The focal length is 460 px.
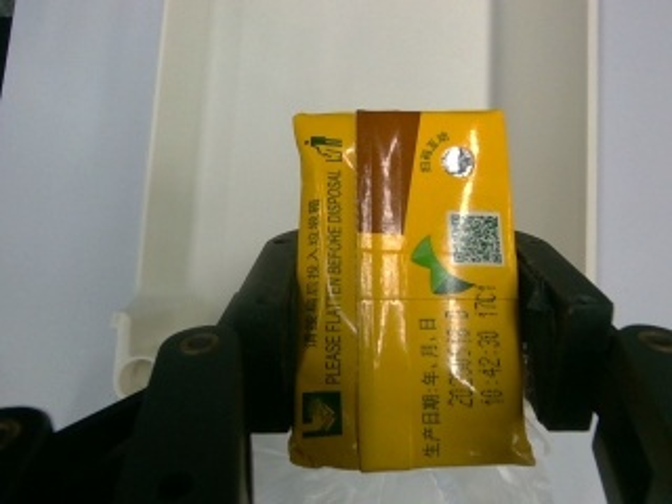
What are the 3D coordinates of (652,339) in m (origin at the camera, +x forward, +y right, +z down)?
(0.065, 0.048, 0.013)

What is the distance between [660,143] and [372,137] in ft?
0.92

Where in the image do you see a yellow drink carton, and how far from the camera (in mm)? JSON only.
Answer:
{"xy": [406, 292], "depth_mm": 82}

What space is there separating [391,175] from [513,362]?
0.04 m

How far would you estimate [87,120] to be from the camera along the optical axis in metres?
0.27

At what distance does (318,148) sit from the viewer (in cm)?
8.8

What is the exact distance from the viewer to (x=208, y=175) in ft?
0.88

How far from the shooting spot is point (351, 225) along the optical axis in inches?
3.32

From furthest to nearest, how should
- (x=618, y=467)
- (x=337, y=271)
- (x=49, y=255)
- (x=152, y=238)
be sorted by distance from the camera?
(x=49, y=255) → (x=152, y=238) → (x=337, y=271) → (x=618, y=467)

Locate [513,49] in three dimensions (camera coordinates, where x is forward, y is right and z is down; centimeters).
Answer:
(26.0, 10.5, -12.0)

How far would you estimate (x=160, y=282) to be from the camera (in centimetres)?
24.5

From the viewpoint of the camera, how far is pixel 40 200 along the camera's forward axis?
0.874ft

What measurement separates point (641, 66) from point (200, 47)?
0.909ft

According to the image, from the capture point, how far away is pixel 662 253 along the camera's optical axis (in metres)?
0.27

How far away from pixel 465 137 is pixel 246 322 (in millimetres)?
53

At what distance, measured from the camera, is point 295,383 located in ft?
0.27

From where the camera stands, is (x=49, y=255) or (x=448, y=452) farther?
(x=49, y=255)

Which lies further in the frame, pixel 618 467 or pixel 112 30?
pixel 112 30
